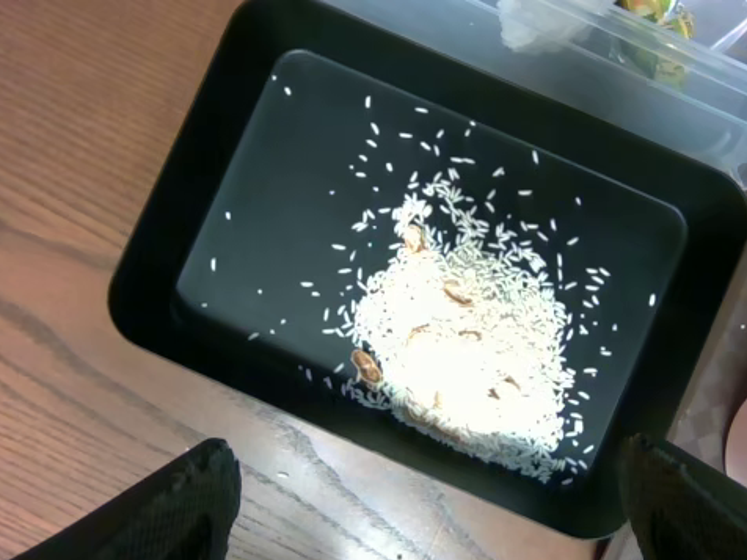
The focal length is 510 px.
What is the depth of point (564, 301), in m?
0.278
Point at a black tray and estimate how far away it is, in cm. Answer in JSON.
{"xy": [663, 228], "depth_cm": 28.0}
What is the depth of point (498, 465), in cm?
27.3
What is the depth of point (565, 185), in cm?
28.1
